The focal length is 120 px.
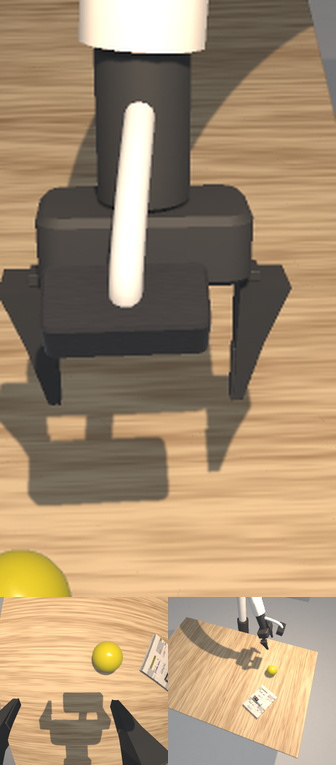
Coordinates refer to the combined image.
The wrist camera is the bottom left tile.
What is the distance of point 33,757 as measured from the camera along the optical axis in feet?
1.017

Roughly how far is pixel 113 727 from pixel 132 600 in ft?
1.203

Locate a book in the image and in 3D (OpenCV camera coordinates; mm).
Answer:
(162,664), at (227, -47, 291)

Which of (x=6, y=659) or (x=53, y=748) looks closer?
(x=6, y=659)

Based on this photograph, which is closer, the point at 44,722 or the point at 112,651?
the point at 112,651

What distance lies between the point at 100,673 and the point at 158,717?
0.854ft

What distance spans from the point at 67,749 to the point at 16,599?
458 mm

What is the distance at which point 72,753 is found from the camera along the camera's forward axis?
32.1 centimetres

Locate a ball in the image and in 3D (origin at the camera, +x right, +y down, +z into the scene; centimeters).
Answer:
[107, 656], at (4.5, -4.6, 21.8)

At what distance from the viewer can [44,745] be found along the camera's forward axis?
0.305m

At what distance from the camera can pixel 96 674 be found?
288 mm

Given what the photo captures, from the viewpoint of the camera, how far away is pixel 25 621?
0.243 meters

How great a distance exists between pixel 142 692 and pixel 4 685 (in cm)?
38.2

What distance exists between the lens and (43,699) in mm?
282

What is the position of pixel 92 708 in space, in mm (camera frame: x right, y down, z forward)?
(23, 70, 301)

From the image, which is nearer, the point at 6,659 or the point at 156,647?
the point at 6,659

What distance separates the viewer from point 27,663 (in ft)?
0.861

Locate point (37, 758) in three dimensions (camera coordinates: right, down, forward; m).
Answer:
(-0.147, 0.257, 0.312)

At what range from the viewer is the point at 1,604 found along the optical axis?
0.970m
